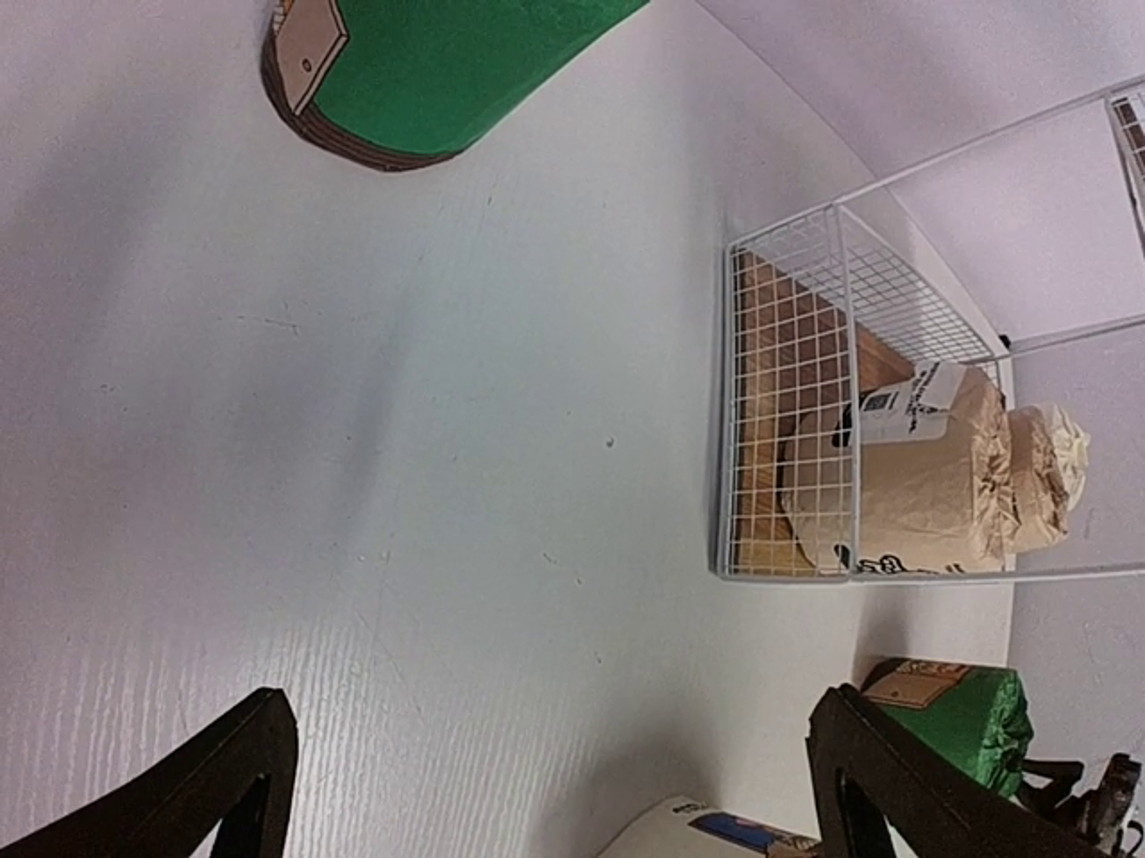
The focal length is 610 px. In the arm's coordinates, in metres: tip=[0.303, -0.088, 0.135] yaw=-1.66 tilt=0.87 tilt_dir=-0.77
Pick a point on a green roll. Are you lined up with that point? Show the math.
Green roll: pixel (963, 710)
Spot straight below the gripper: (332, 624)
Gap right in the image ≈ 0.367 m
Gap up in the image ≈ -0.099 m
Image right, in the arm's axes = (cos(yaw), sin(yaw)) = (cos(-1.66), sin(-1.66)) = (-0.089, -0.996)
Image up, in the arm's axes = (-sin(yaw), cos(yaw)) = (0.996, -0.089)
Move = gap right × image right + gap up × image up = 0.367 × (-0.089, -0.996) + (-0.099) × (0.996, -0.089) = (-0.131, -0.357) m
New position = tip + move = (0.303, -0.088) + (-0.131, -0.357) = (0.172, -0.445) m
Distance to move = √((-0.131)² + (-0.357)²) = 0.380 m
Lined up (within 0.02 m)? 0.380 ≥ 0.02, so no
